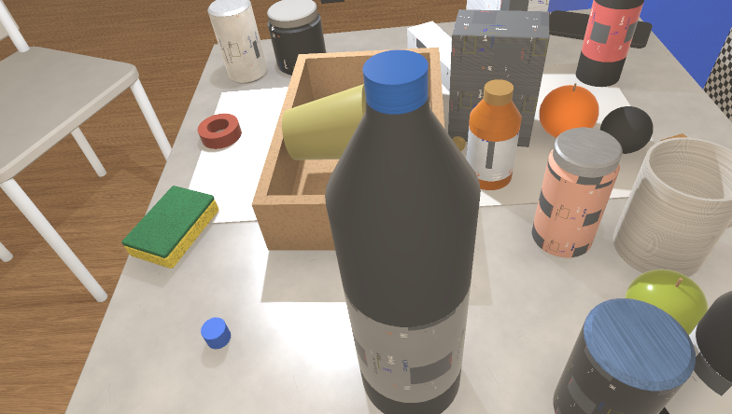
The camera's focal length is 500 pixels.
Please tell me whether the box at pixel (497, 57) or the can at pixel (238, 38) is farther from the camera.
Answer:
Probably the can.
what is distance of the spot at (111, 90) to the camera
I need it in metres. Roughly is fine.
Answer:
About 1.15 m from the camera.
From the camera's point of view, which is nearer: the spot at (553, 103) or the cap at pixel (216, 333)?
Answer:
The cap at pixel (216, 333), by the look of it.
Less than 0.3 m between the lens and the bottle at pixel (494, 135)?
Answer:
no
